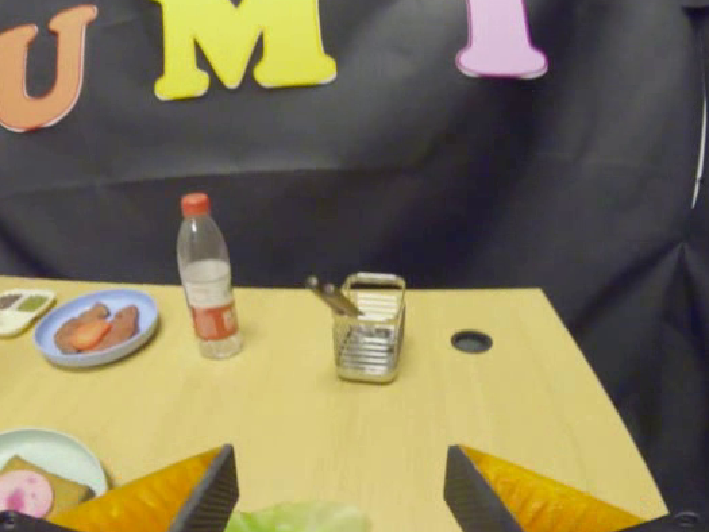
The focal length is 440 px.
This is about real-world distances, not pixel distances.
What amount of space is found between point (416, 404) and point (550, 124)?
60.1 cm

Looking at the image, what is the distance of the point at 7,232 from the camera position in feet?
2.54

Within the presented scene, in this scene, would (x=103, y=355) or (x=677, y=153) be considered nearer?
(x=103, y=355)

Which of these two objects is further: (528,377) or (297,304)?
(297,304)

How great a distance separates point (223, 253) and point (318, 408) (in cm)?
22.7

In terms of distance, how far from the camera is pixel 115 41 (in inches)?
25.80

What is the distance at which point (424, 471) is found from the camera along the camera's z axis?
340 mm

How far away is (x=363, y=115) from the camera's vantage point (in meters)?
0.71

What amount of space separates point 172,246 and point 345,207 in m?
0.36

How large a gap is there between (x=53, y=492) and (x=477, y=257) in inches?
31.05

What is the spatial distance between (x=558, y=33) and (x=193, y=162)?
2.403ft

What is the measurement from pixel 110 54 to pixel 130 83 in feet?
0.31

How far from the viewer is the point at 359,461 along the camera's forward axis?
357mm

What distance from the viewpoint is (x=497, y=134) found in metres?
0.71

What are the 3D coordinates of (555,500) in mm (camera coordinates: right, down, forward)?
(57, 77, 96)

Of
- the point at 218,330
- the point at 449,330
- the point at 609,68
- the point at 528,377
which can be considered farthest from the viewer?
the point at 609,68

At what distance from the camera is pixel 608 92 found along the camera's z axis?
64.0 centimetres

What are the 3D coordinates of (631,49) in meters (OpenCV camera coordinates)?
(0.521, -0.464, 0.587)

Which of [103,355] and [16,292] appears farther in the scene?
[16,292]

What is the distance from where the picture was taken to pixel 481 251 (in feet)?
2.65

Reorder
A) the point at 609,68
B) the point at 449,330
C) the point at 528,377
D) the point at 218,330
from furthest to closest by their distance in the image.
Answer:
the point at 609,68
the point at 449,330
the point at 218,330
the point at 528,377

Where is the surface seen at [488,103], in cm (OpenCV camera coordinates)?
(23.4, -32.5, 68.6)

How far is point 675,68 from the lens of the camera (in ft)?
1.89
